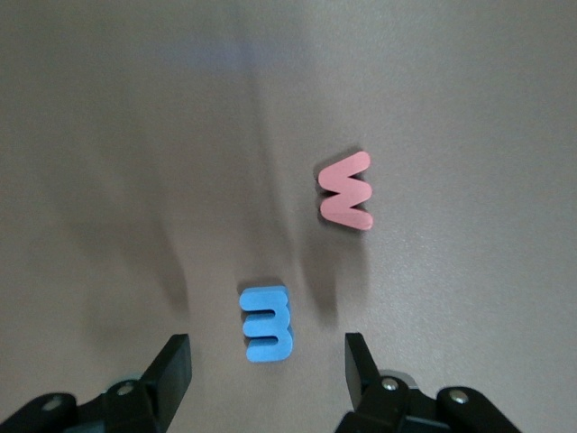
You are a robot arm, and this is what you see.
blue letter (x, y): (268, 323)
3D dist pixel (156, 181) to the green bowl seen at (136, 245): no green bowl in view
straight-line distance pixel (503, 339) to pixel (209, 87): 19.3 cm
